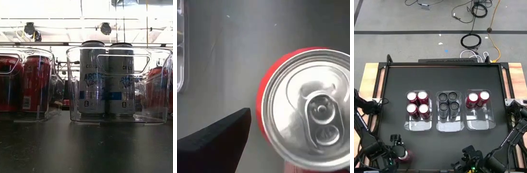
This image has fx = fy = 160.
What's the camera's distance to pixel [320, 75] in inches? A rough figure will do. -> about 3 inches
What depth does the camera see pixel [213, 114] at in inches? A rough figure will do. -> about 8 inches
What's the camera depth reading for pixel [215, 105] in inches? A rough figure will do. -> about 8 inches
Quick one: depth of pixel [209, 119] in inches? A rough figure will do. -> about 8 inches
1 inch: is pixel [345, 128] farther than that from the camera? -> yes
